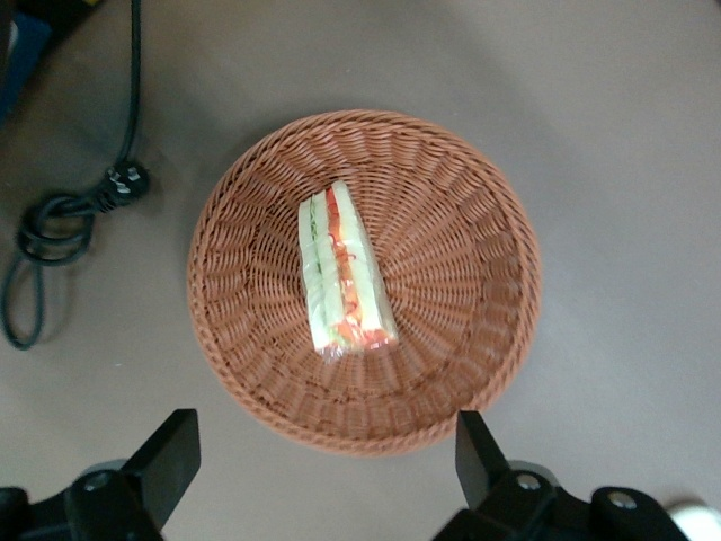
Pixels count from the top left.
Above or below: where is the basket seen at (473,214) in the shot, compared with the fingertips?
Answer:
Above.
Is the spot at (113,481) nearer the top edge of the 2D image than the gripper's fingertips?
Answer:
No.
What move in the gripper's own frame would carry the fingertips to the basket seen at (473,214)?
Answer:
Right 10.9 centimetres / up 6.9 centimetres / forward 22.8 centimetres.
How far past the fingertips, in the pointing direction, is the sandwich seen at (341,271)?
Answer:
15.5 centimetres.
